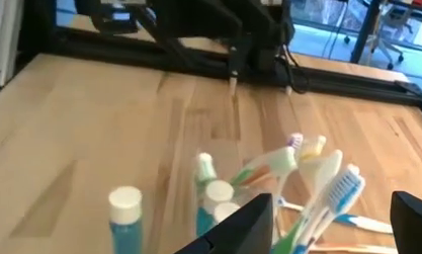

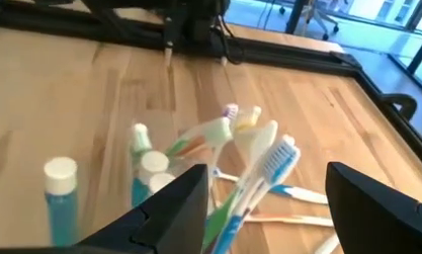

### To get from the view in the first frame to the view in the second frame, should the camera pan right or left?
right

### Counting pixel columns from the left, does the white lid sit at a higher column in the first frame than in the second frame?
yes

